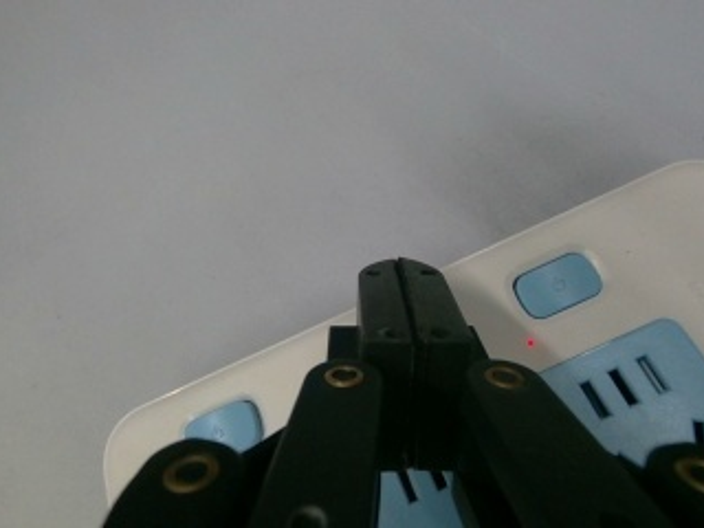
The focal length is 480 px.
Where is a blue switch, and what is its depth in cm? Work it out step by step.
Location: (559, 284)
Edge pixels: (520, 302), (594, 269)
Size in pixels = √((594 - 520)² + (302 - 269)²) = 81 px
Physical size ≈ 1.8 cm
Depth = focal length · physical size / size in pixels = 480 · 1.8 / 81 = 10.7 cm
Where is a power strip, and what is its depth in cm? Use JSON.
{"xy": [667, 269], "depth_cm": 10.4}
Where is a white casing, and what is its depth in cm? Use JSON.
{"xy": [702, 258], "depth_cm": 10.3}
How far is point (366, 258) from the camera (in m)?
0.152
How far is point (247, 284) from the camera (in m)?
0.158
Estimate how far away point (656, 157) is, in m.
0.143
